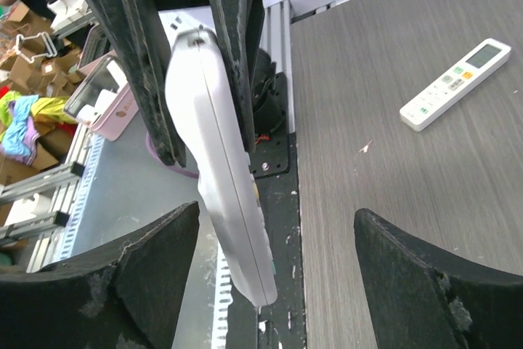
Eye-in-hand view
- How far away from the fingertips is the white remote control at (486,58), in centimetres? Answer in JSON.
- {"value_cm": 39.2}
